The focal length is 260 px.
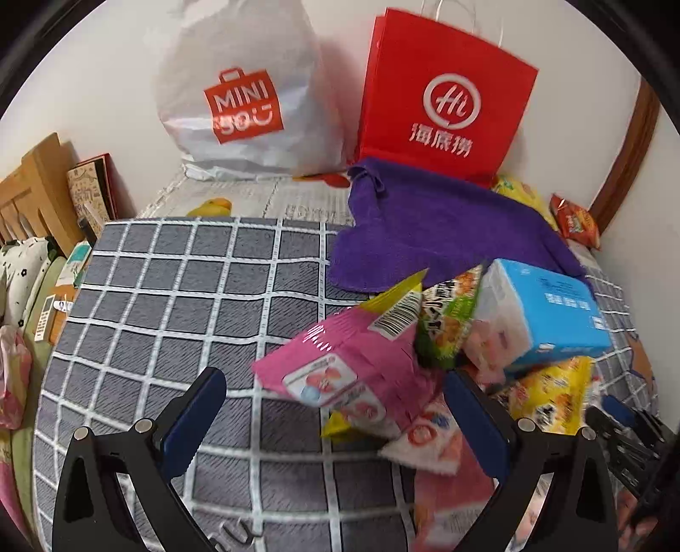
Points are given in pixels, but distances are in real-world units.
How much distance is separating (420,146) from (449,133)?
0.049m

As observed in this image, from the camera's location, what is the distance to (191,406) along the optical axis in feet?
0.244

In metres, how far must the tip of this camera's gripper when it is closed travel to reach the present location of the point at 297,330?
0.063

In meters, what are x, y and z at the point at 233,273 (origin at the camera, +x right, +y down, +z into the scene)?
(-0.087, -0.018, 0.210)

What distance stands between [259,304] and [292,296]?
27mm

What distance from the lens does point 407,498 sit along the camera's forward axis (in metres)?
0.119

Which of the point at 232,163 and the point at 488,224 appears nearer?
the point at 232,163

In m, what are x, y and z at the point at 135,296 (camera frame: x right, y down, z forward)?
(-0.176, 0.001, 0.180)

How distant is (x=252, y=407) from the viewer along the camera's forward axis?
0.482ft

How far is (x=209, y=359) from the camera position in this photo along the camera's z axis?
0.163 m

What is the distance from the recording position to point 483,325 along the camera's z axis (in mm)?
172

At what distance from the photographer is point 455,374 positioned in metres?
0.097

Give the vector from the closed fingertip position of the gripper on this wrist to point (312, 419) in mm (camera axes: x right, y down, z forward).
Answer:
(-14, 42, 19)

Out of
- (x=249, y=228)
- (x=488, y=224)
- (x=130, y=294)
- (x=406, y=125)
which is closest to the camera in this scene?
(x=130, y=294)

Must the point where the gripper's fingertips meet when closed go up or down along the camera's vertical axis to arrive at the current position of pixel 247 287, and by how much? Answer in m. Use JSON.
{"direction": "up", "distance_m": 0.041}

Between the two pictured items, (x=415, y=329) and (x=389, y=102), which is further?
(x=389, y=102)

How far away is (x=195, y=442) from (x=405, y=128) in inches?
15.49

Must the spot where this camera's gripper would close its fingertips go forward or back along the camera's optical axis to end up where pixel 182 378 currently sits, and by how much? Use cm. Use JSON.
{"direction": "forward", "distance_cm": 2.0}

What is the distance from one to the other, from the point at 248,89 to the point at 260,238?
0.188 meters

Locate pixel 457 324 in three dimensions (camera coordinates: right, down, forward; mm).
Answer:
(66, 16, 131)

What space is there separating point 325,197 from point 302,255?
4.74 inches

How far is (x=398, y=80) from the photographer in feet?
0.797

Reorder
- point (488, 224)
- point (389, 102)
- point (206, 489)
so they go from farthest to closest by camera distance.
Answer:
point (488, 224) → point (389, 102) → point (206, 489)

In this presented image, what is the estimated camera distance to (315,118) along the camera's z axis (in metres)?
0.268

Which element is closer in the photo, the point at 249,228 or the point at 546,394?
the point at 546,394

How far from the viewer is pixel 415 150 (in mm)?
325

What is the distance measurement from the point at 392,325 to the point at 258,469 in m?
0.113
